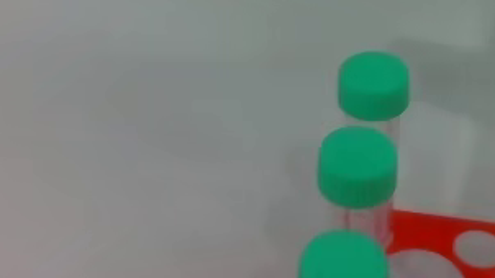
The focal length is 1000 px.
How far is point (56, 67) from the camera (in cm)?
47.4
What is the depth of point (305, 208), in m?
0.404
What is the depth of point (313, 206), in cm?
40.5
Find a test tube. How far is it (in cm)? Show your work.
Pixel: (356, 154)
Edge pixels: (319, 183), (394, 190)
Apparent span = √((394 - 319)² + (190 - 183)²) = 75 px
Real span ≈ 1.9 cm
Depth = focal length × real span / apparent span = 1000 × 1.9 / 75 = 25.3 cm
